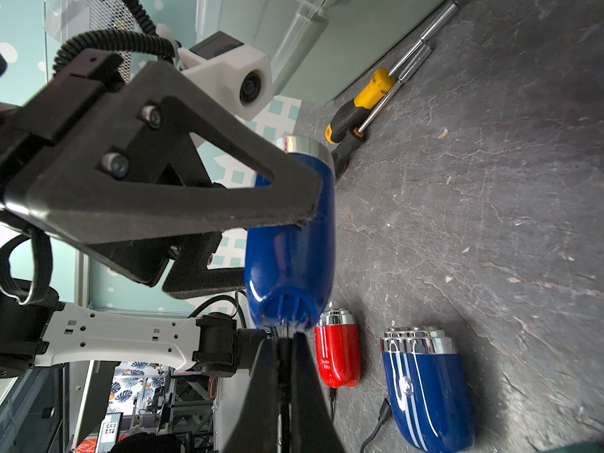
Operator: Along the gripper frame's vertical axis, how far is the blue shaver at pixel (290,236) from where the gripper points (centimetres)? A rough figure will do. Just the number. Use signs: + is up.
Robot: 4
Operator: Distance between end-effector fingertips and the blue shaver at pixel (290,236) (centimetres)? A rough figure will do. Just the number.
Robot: 4
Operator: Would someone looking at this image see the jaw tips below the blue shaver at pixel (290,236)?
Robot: yes
